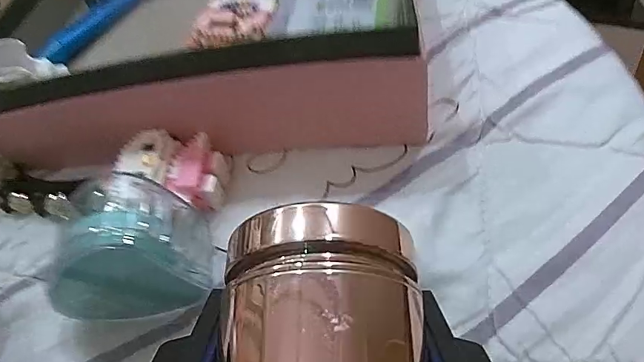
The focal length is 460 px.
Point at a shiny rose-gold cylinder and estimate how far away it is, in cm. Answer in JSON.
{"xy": [320, 337], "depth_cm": 8.3}
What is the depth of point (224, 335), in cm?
9.3
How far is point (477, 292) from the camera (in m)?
0.146
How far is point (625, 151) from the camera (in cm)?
16.8
